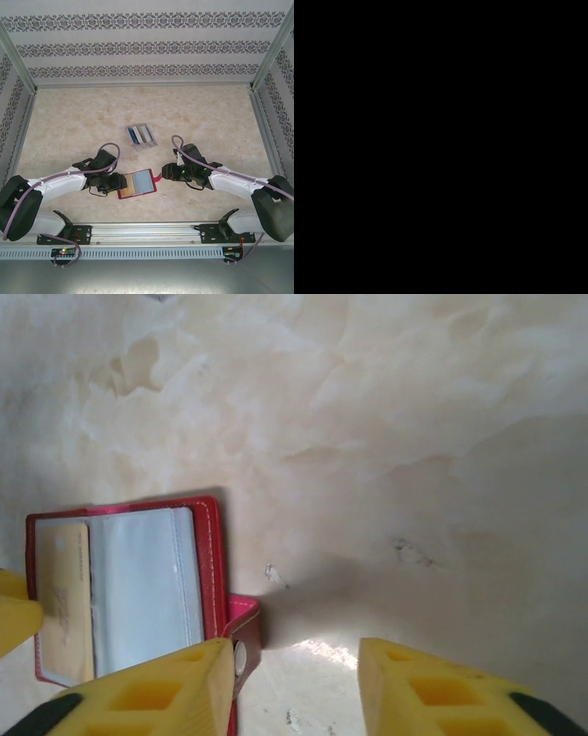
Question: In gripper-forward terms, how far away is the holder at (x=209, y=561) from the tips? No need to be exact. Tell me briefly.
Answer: Still 2 inches.

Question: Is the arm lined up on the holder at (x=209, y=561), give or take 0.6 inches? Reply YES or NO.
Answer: NO

